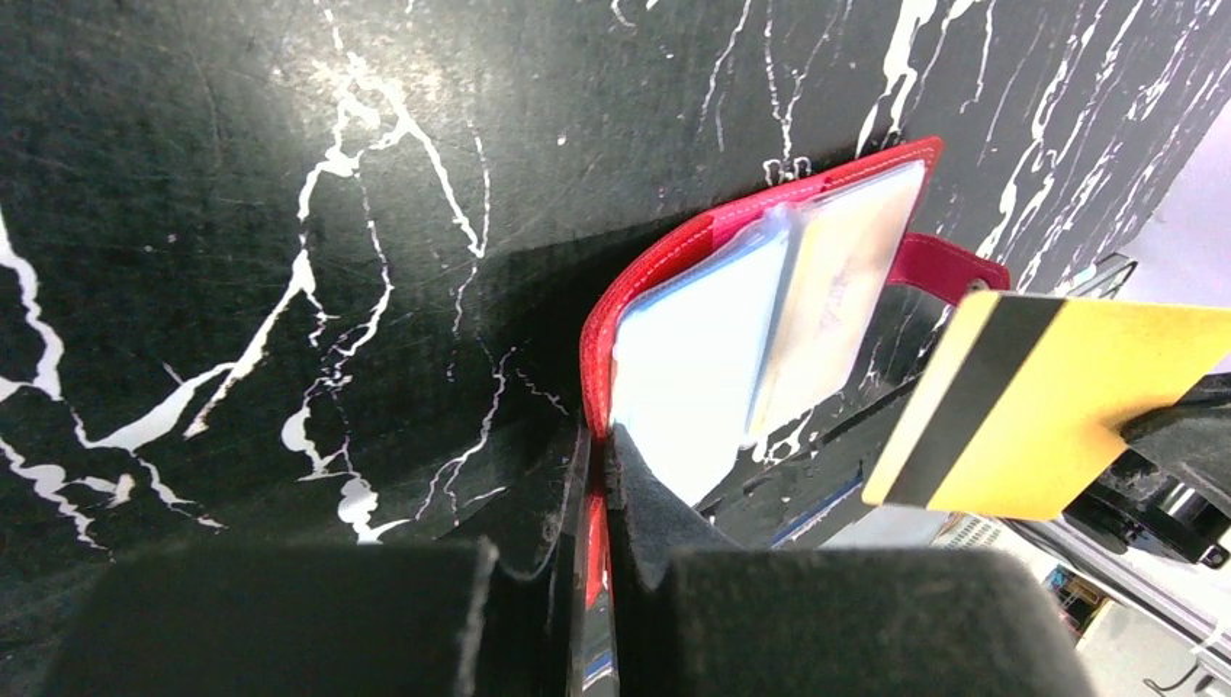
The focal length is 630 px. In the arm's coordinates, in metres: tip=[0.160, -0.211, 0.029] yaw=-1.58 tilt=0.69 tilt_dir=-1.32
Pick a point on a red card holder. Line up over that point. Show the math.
Red card holder: pixel (934, 267)
Spot straight below the gripper: (557, 394)
Gap right in the picture ≈ 0.153 m
Gap up in the picture ≈ -0.013 m, ignoring height (the point only appears above the landing spot because of the viewpoint)
Picture right, in the arm's axes = (cos(yaw), sin(yaw)) = (cos(-1.58), sin(-1.58)) = (-0.009, -1.000)
Picture up, in the arm's axes = (-sin(yaw), cos(yaw)) = (1.000, -0.009)
Move = gap right * picture right + gap up * picture up = 0.153 * (-0.009, -1.000) + (-0.013) * (1.000, -0.009) = (-0.014, -0.153) m
Target = tip + move = (0.160, -0.211) + (-0.014, -0.153) = (0.146, -0.364) m
Distance to move = sqrt((-0.014)^2 + (-0.153)^2) = 0.154 m
Lined up already (within 0.02 m)? 0.154 >= 0.02, so no
